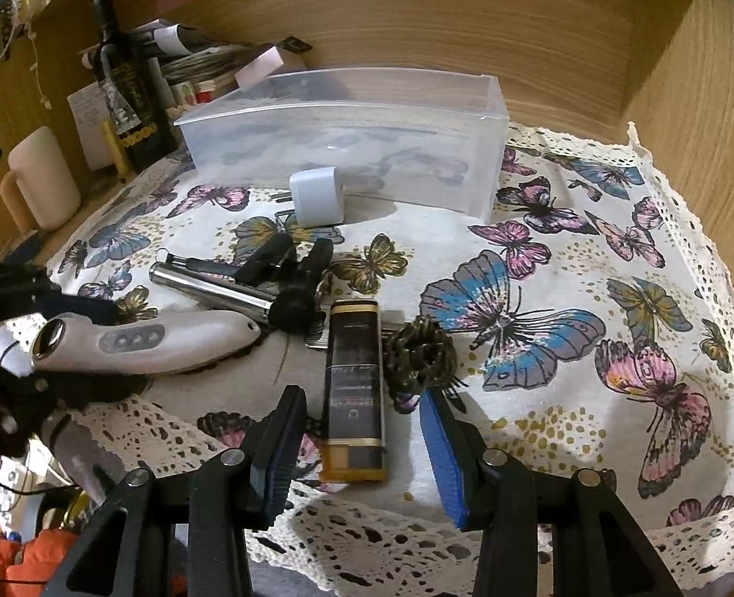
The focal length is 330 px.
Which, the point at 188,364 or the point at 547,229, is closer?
the point at 188,364

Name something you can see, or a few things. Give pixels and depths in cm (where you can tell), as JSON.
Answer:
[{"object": "clear plastic bin", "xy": [348, 141]}, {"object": "dark lighter", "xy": [355, 379], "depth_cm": 11.8}]

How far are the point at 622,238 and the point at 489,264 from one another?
13.0 centimetres

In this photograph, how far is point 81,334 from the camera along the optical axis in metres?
0.122

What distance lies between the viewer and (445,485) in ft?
0.246

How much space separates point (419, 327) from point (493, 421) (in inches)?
1.95

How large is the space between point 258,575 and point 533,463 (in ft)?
0.354

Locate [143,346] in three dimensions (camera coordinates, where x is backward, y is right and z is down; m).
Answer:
(-0.128, -0.106, 0.021)

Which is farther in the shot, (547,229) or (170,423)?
(547,229)

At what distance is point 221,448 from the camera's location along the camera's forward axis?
0.363 feet

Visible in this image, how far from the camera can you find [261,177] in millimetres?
238

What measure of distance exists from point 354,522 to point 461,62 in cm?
45.2

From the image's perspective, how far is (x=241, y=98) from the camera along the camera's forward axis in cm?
27.7

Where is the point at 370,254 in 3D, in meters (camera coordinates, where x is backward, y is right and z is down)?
(-0.187, 0.002, -0.025)

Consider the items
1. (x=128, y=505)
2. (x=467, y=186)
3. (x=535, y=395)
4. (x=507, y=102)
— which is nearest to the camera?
(x=128, y=505)

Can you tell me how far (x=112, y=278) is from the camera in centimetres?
19.3

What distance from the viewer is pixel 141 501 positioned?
2.03 inches

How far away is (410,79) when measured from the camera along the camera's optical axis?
0.909 ft
